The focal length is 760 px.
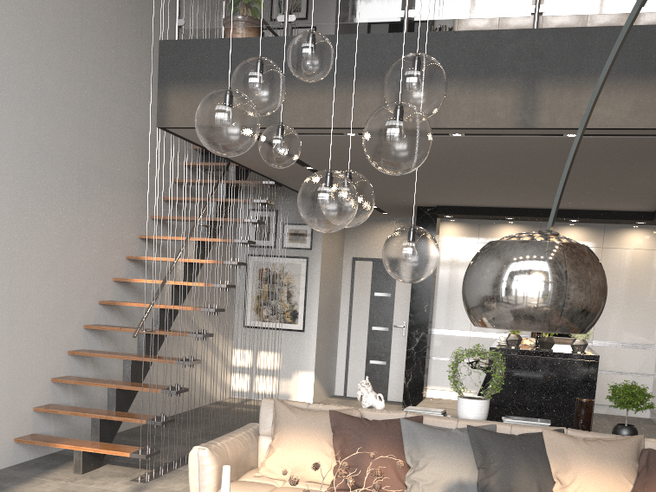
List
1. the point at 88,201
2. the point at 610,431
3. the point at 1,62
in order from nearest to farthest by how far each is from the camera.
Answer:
the point at 1,62 < the point at 88,201 < the point at 610,431

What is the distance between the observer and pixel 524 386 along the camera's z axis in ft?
21.1

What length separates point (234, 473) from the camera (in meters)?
4.42

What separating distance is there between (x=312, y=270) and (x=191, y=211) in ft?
6.25

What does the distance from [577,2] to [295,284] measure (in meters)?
5.80

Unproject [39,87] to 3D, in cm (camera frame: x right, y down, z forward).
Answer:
(-229, -123, 632)

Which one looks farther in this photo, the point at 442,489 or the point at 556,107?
the point at 556,107

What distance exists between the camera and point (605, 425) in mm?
8282

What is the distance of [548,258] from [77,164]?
5.87 meters

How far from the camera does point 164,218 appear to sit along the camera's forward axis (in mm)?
8037

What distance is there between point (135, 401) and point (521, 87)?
495 centimetres

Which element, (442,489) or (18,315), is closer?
(442,489)

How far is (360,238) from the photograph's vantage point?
36.9 feet

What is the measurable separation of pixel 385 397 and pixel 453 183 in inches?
173

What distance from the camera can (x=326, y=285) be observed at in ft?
34.2

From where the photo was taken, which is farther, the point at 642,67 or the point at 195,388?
the point at 195,388

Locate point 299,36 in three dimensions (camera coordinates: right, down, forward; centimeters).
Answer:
(-10, -70, 277)

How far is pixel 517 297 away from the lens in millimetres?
1614

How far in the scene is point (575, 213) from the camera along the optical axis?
29.6 ft

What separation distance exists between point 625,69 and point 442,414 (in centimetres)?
239

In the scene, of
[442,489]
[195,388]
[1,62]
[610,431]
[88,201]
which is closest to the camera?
[442,489]

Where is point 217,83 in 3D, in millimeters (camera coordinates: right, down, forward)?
(-780, -1114, 5623)

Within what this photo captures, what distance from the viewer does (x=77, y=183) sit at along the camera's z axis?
681cm
